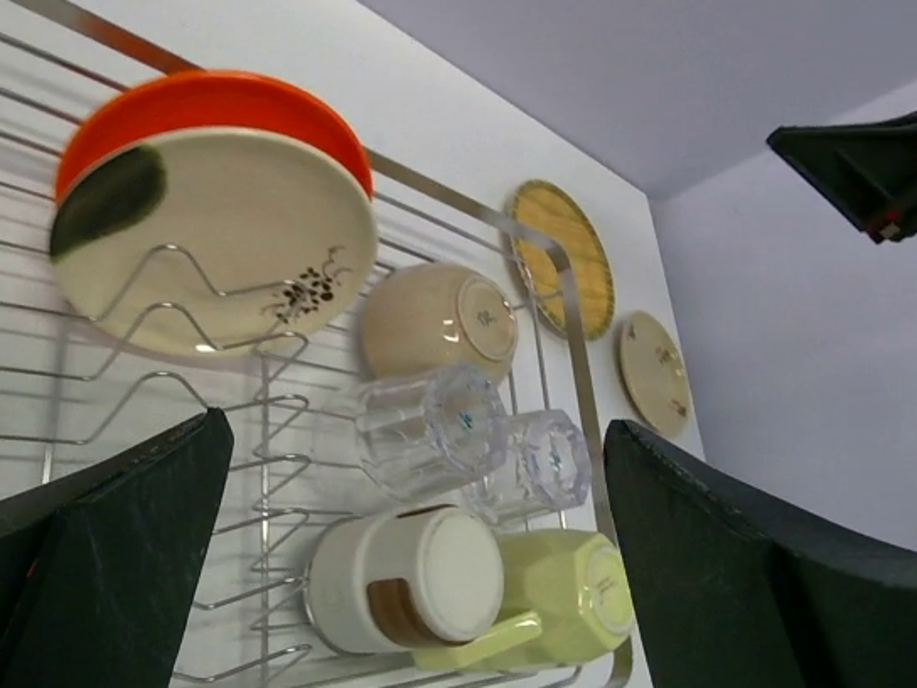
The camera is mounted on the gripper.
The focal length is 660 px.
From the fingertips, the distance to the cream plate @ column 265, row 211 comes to 0.201 m.
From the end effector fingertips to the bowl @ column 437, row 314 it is 0.275 m.
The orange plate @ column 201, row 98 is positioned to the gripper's left.
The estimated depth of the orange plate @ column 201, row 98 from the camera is 0.275 m.
